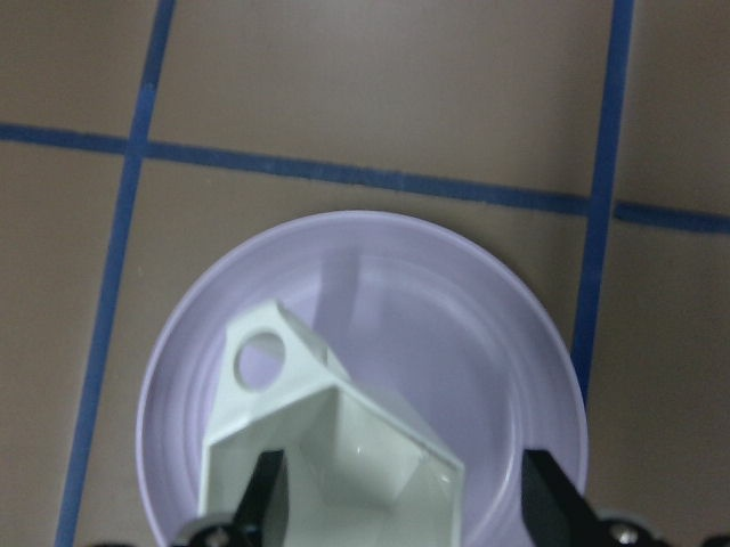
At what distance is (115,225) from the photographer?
27.9 cm

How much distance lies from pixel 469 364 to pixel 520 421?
34 mm

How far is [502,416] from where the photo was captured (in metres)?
0.246

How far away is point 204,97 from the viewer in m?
0.280

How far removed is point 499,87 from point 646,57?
0.242ft

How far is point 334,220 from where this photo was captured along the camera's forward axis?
244 millimetres

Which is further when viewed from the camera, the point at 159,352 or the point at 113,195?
the point at 113,195

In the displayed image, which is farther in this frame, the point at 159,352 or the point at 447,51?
the point at 447,51

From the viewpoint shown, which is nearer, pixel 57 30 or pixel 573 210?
pixel 573 210

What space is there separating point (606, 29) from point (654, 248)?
11.4 cm

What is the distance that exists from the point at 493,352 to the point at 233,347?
4.91 inches

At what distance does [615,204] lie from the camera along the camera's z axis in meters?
0.258

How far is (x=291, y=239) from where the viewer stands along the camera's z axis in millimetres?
250

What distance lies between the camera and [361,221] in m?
0.242

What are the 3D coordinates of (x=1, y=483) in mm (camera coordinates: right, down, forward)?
(-191, 110, 272)

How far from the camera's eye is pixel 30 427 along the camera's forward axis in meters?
0.273

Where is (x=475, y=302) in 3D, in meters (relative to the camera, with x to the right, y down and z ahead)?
(0.049, 0.014, 0.248)

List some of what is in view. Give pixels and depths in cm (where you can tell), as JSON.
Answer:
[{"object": "white faceted cup", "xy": [342, 456]}, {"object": "pale lavender plate", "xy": [480, 331], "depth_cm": 24.9}]
